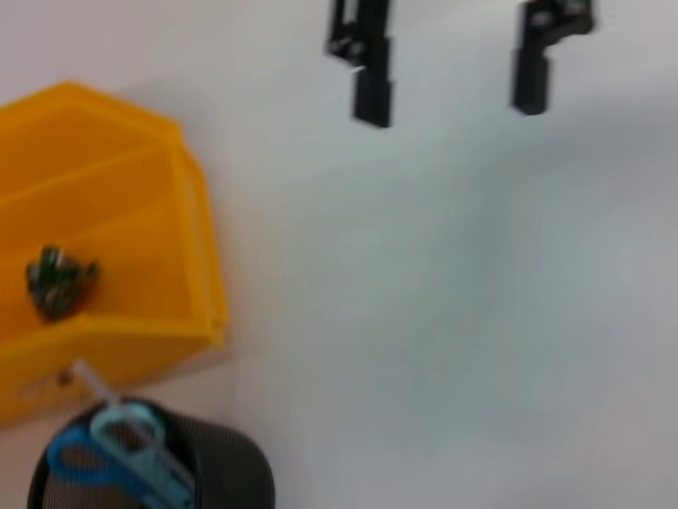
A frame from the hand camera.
3D distance between the spot at pixel [622, 169] and the trash can at [160, 276]:
30 cm
depth reading for the trash can at [160, 276]:
43 cm
direct distance the spot at pixel [243, 358]–the spot at pixel [259, 318]:
3 cm
distance the spot at pixel [398, 270] to the spot at pixel [290, 380]:
9 cm
range to the spot at pixel [398, 270]:
40 cm
estimated 3D distance, the spot at pixel [198, 414] to the spot at pixel [513, 380]:
19 cm
distance camera to the spot at pixel [243, 358]:
40 cm
the spot at pixel [290, 380] distance to camera:
39 cm
